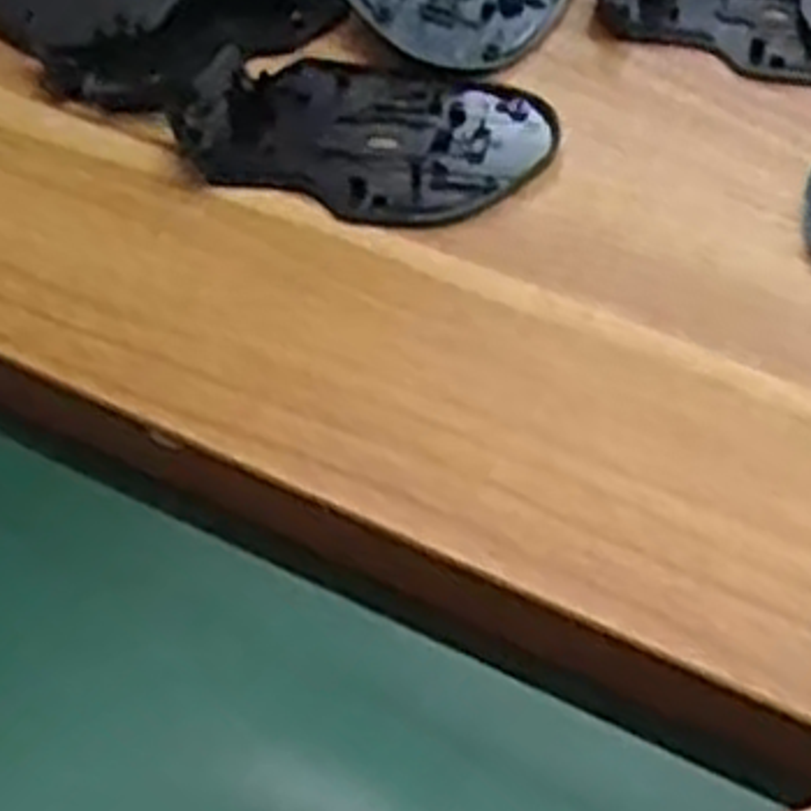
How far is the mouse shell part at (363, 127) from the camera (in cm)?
49.4
